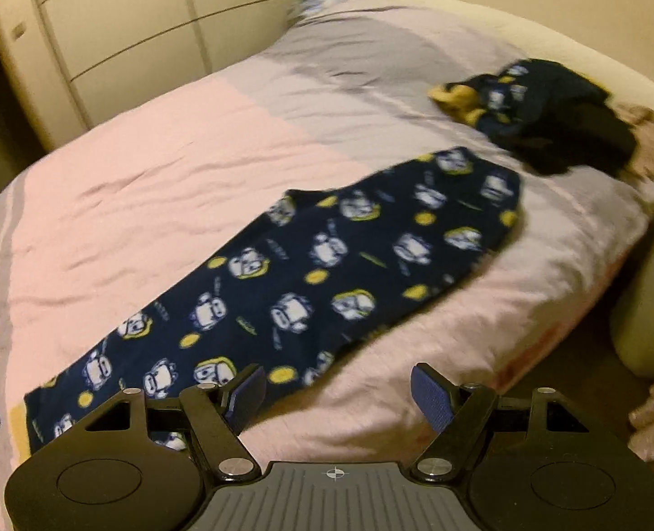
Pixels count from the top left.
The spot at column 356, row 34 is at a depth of 97.3 cm.
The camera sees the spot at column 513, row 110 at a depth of 58.9 cm.
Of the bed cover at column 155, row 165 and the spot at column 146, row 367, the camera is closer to the spot at column 146, row 367.
